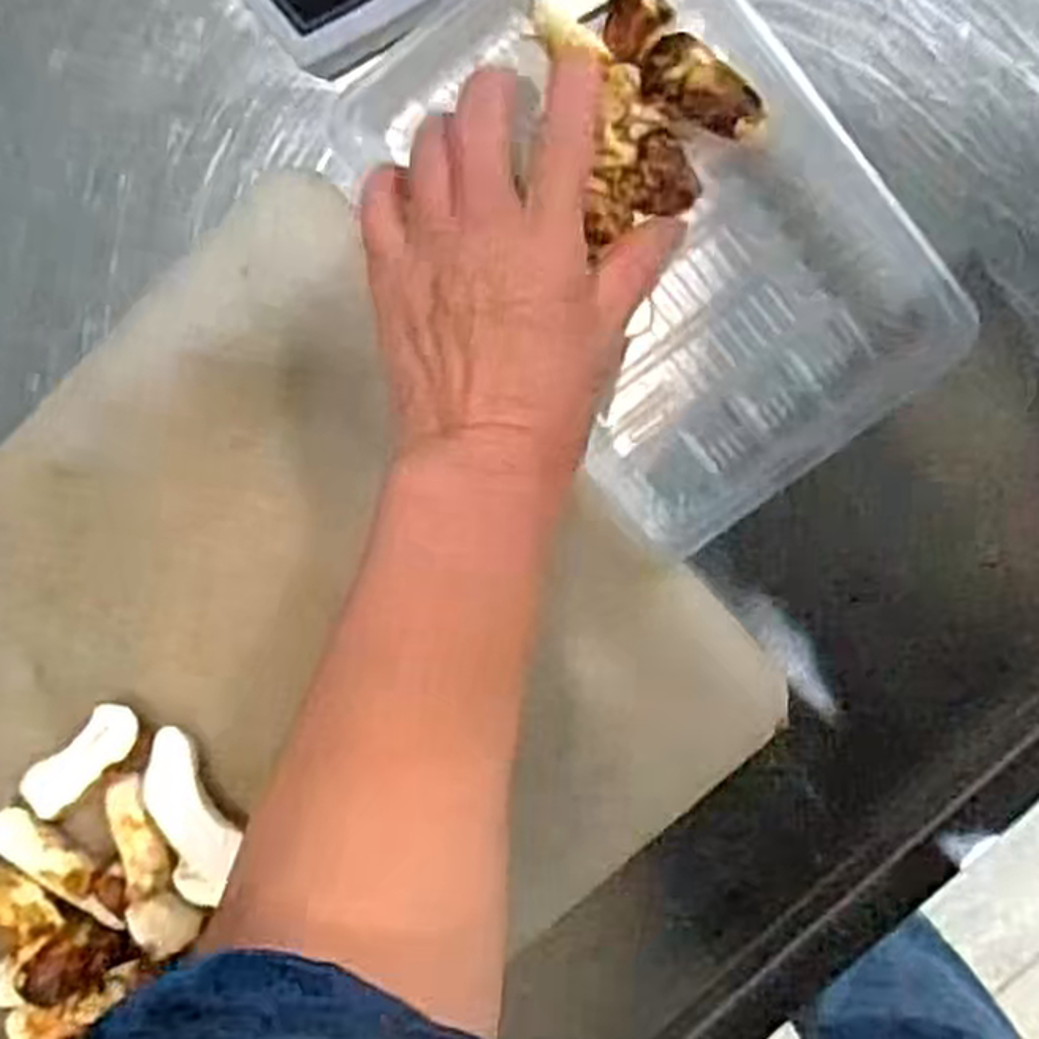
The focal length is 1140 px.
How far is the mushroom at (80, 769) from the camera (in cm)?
45.2
